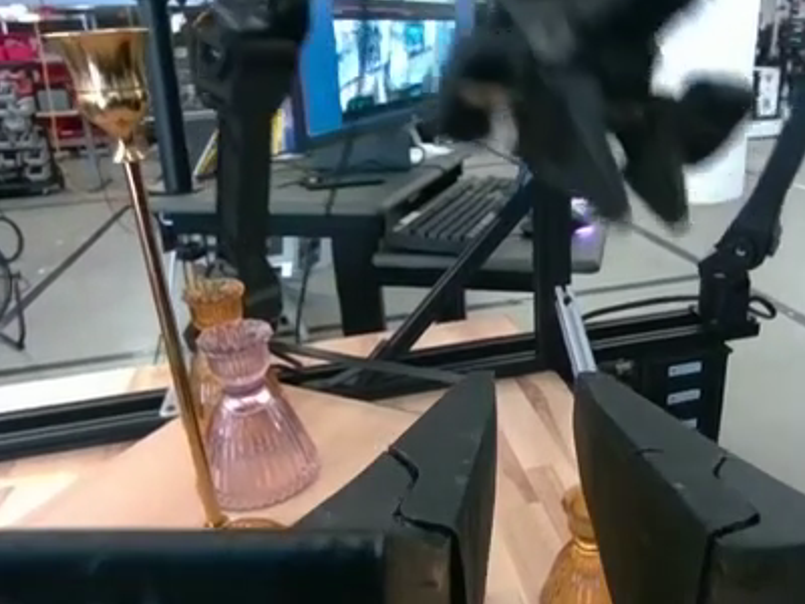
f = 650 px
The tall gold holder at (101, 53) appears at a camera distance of 0.223 metres.
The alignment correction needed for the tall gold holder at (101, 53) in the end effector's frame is 0.140 metres to the left and 0.054 metres up.
